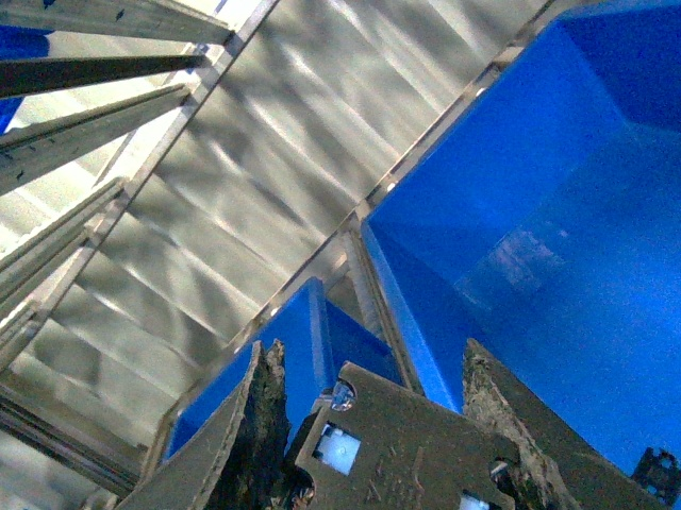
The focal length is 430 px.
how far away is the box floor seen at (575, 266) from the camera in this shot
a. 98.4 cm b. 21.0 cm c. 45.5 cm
c.
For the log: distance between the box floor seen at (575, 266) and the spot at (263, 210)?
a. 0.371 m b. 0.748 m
b.
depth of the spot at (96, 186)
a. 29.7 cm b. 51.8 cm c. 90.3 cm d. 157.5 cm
c.
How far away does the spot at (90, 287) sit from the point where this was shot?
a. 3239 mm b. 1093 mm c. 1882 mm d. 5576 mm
b.
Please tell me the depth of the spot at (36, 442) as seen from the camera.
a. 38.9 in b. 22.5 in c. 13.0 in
a.
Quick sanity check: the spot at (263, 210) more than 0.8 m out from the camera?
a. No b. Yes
b.
